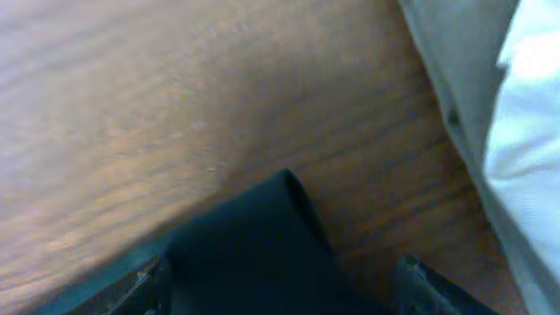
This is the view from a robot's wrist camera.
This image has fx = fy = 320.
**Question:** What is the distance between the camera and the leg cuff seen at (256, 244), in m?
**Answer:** 0.108 metres

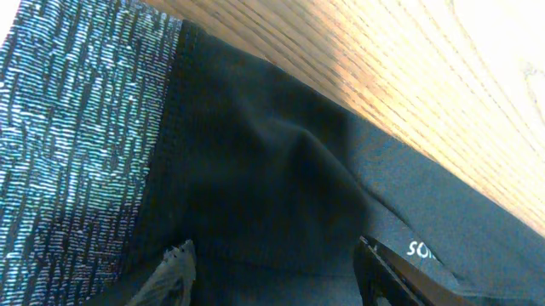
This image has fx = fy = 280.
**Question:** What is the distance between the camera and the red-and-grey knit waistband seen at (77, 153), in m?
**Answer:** 0.083 metres

